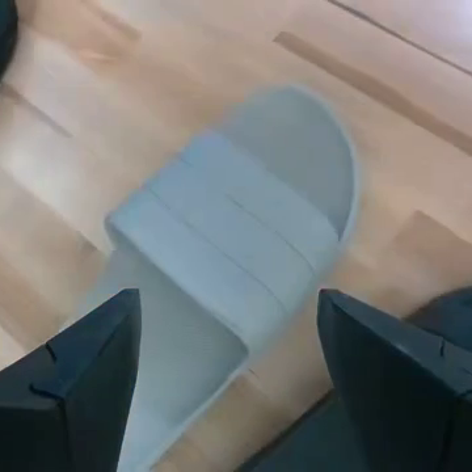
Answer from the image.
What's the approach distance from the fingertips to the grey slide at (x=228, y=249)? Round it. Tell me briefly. 9 centimeters from the fingertips.
